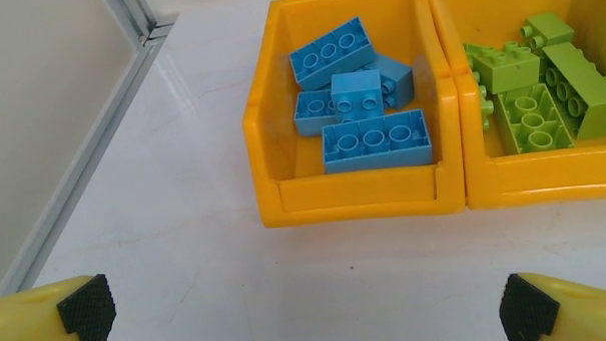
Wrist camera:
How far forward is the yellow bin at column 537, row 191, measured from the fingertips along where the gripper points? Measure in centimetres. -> Roughly 11.0 centimetres ahead of the tips.
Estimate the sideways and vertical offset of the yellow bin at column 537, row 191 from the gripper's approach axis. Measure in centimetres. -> The gripper should go 12.6 centimetres to the right and 4.0 centimetres down.
